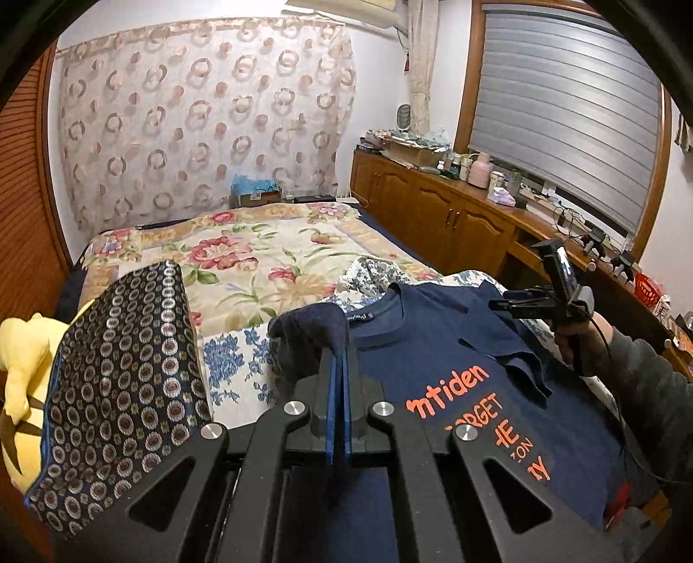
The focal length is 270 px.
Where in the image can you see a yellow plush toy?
[21,359]

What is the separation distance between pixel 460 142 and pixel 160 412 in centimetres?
214.2

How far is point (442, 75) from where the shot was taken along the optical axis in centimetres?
146.2

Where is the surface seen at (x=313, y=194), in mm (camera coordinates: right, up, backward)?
(-215, 787, -2055)

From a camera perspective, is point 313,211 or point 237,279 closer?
point 237,279

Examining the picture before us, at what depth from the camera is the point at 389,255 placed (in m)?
1.06

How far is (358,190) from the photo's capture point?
215.5 cm

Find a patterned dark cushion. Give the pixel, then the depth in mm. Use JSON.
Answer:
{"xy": [126, 381], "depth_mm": 153}

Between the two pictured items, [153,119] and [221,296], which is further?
[153,119]

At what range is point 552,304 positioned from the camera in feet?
0.90

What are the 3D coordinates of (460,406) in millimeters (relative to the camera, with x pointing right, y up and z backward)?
(135, -129, -261)

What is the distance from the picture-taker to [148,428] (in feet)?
0.44

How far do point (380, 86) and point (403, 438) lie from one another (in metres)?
2.45

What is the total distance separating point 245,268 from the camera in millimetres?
849

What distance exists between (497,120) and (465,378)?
6.209ft

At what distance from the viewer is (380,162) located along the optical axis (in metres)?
1.82

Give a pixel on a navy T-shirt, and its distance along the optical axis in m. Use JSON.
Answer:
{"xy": [441, 346], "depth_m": 0.331}

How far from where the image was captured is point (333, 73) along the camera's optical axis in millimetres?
1520

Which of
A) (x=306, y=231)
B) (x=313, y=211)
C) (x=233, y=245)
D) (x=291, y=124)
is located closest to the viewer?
(x=233, y=245)

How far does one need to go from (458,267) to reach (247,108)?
1737 millimetres

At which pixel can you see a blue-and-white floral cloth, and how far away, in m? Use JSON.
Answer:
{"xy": [234, 359], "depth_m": 0.280}
